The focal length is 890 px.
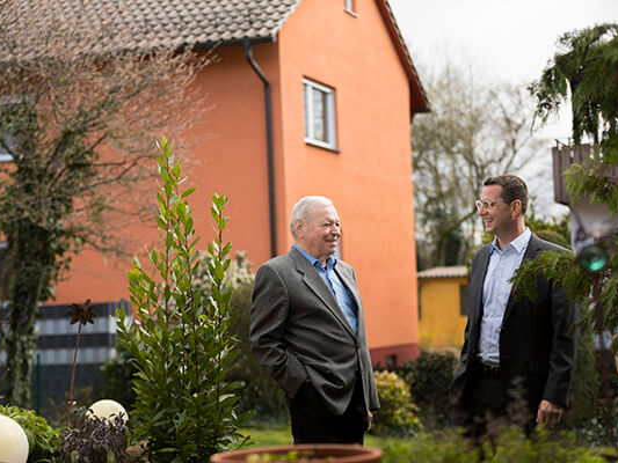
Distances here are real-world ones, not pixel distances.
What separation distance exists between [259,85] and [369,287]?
192 inches

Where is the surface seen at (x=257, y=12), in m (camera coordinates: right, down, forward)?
(-0.87, -3.75, 15.25)

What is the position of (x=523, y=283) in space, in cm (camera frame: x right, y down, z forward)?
(84, 20, 347)

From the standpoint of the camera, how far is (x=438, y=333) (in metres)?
31.5

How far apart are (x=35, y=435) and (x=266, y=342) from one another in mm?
1885

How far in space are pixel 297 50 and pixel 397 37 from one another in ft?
15.4

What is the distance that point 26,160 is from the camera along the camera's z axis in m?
10.3

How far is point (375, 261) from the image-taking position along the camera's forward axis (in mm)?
18110

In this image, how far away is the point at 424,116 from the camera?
34.4 meters

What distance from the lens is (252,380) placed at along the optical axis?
12.3m

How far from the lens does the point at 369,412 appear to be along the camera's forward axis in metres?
4.80

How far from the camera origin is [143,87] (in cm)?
1121

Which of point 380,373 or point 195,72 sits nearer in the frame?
point 380,373

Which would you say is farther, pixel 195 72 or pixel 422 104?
pixel 422 104

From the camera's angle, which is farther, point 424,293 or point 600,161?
point 424,293

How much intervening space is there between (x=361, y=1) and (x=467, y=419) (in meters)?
15.2

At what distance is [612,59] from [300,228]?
8.03ft

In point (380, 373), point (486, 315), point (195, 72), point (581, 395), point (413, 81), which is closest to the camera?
point (486, 315)

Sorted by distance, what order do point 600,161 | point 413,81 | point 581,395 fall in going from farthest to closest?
point 413,81, point 581,395, point 600,161

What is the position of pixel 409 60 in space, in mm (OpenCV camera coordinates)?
(2280, -3866, 20161)

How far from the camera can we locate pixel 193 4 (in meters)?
16.0

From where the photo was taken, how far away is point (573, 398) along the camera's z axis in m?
10.0

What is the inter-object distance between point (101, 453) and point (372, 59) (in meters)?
14.9
